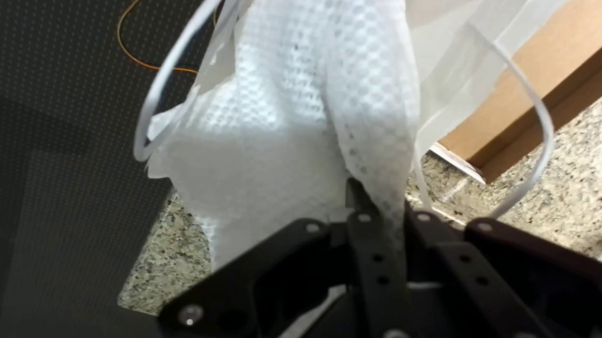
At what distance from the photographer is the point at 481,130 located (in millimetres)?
621

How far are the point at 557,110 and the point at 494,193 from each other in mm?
178

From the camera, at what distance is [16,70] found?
1.374 metres

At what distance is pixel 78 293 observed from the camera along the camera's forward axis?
2198mm

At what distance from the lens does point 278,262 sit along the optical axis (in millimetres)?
103

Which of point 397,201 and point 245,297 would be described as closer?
point 245,297

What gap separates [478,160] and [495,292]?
25.24 inches

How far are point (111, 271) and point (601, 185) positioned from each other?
2.191 m

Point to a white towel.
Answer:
(276, 172)

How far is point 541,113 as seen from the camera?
0.592 metres

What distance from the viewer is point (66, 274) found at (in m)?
2.089

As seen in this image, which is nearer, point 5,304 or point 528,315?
point 528,315

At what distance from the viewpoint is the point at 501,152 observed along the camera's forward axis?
648 millimetres

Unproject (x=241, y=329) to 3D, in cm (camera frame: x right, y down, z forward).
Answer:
(-1.4, 3.7, 8.7)

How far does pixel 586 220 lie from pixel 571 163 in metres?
0.182

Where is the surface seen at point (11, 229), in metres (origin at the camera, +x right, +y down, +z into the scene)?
(-1.427, 0.298, 1.864)

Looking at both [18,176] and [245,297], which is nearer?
[245,297]

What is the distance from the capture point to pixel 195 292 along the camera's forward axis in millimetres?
92
